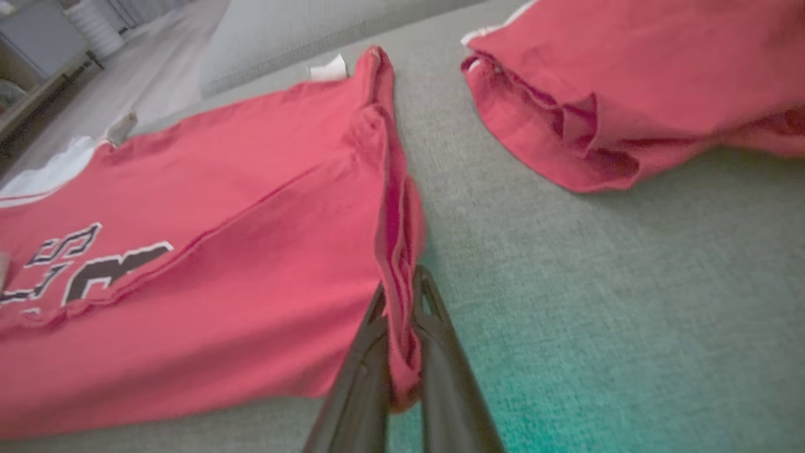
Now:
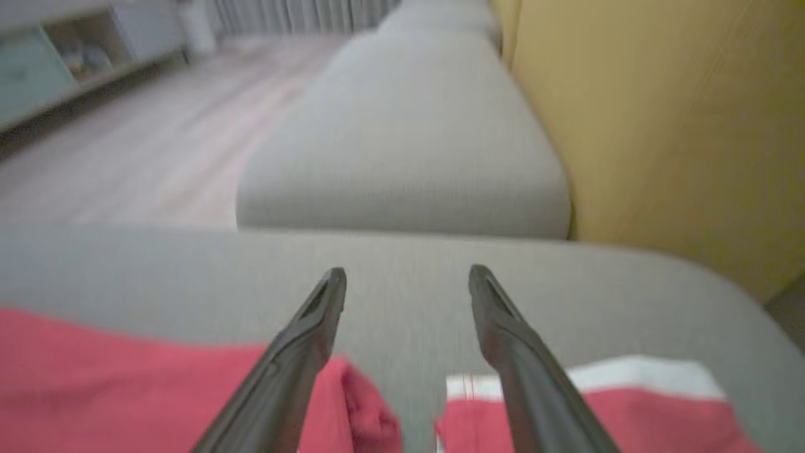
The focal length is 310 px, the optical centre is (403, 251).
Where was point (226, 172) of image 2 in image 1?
hidden
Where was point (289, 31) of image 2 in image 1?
[191, 1]
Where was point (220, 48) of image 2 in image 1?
[127, 41]
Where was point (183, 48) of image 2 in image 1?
[90, 54]
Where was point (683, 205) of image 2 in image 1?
out of view
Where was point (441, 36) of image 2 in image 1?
out of view
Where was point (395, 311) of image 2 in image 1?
[388, 52]
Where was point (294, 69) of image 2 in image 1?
[210, 29]
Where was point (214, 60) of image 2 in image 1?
[126, 53]
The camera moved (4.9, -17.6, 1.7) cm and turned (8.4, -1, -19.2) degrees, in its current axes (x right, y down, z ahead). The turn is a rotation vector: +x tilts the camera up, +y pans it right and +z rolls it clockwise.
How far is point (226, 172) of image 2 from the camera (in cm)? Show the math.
In image 1: hidden, so can't triangulate
Depth by eye ≈ 118.5 cm
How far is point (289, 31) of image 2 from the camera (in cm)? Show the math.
In image 1: (191, 1)
Lens distortion: too large to triangulate
Depth by eye ≈ 302.9 cm
